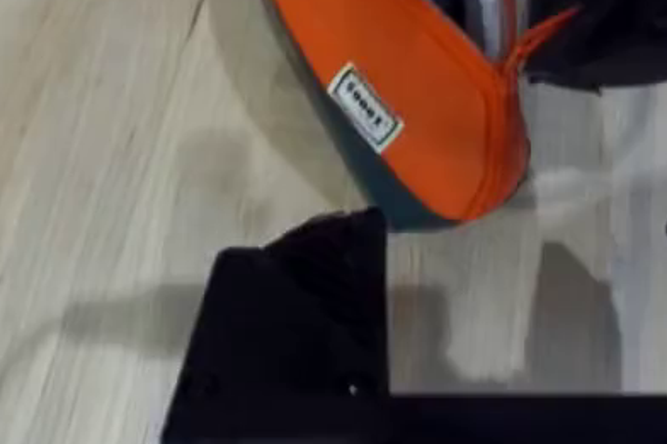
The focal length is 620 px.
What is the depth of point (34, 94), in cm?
29.0
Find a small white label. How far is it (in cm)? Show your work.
Pixel: (378, 123)
Endpoints: (336, 76), (392, 140)
Span in the image = sqrt((392 - 336)^2 + (140 - 76)^2) = 85 px
Actual span ≈ 3.7 cm
Distance = focal length * actual span / span in the image = 620 * 3.7 / 85 = 27.0 cm
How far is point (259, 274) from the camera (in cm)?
15.5
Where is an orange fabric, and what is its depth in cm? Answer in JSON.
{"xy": [363, 19], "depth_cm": 23.9}
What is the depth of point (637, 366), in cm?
29.8
